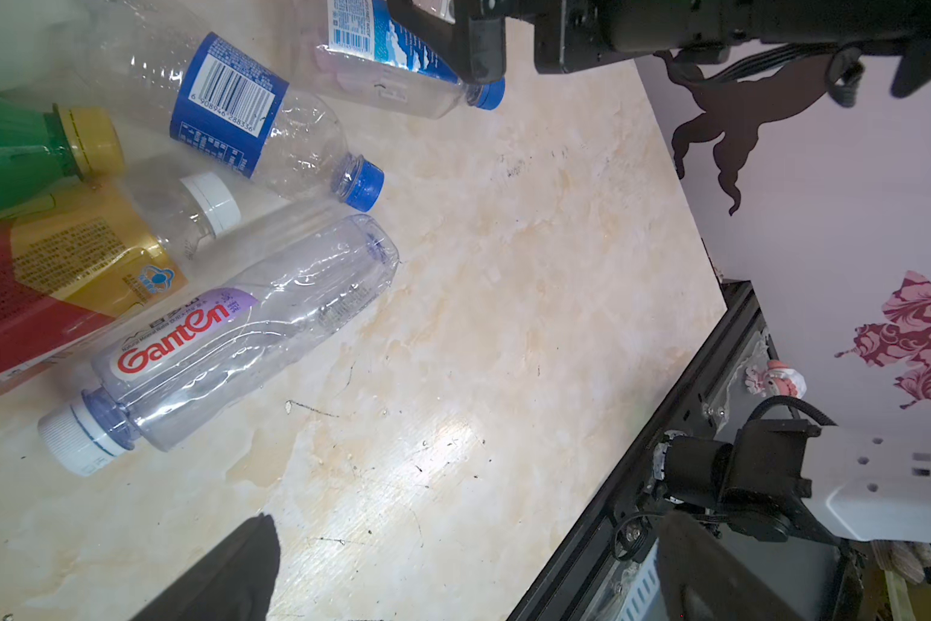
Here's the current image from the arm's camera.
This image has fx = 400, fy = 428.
For a person standing where the camera is and facing the same way, which hand, left or right, is nearer to the white cap located at [210, 192]?
left
If the yellow cap located at [89, 128] were nudged away from the picture's centre line, which way would it travel, right or left?
left
